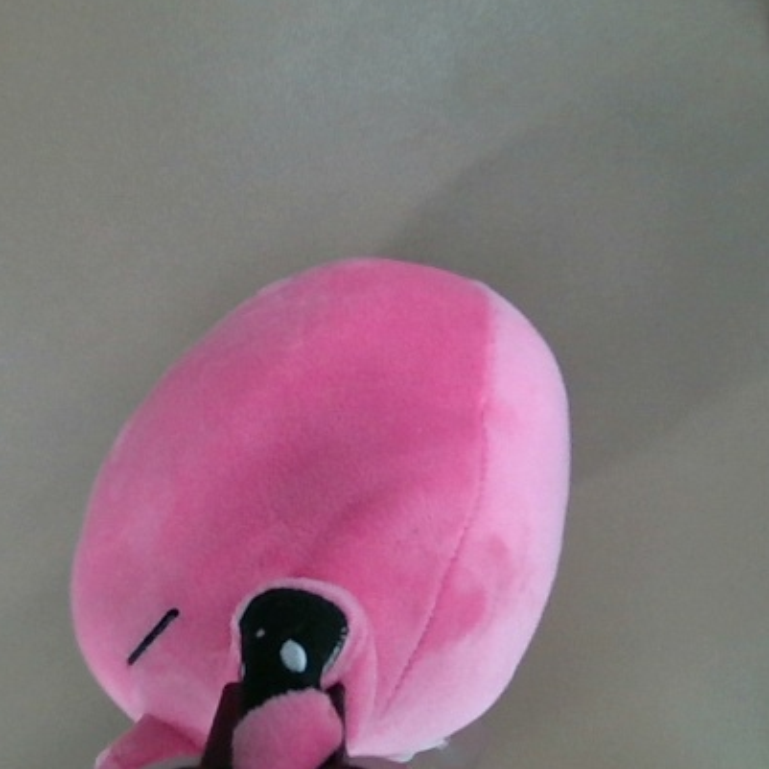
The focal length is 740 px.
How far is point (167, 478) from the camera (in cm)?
19.1
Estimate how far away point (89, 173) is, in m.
0.335
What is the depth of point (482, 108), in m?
0.318
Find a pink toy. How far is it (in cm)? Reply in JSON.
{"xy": [330, 503], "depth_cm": 17.4}
